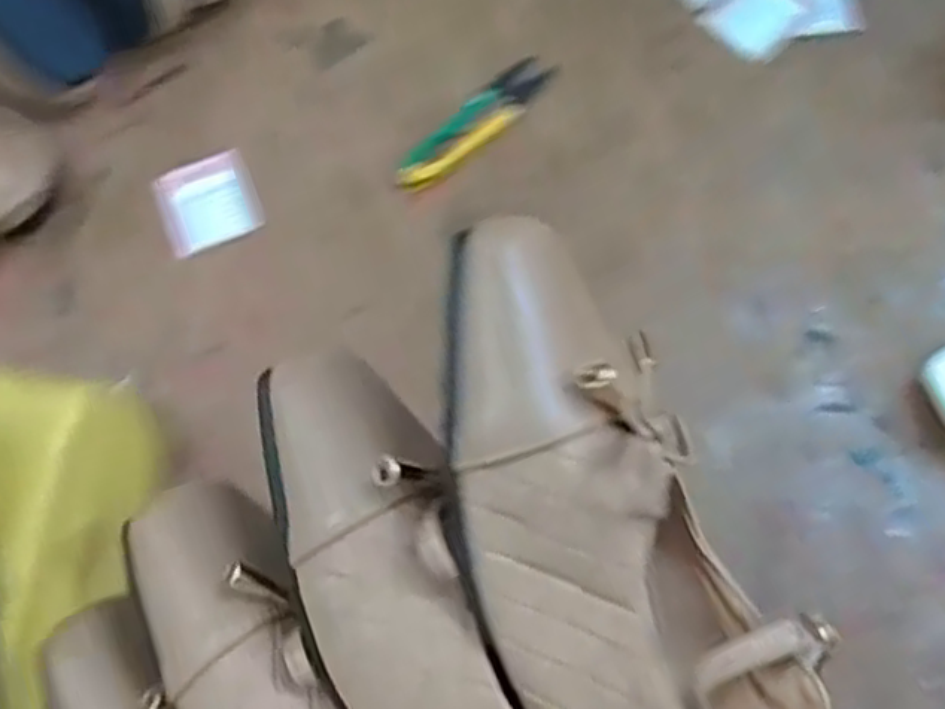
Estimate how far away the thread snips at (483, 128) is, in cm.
51.6
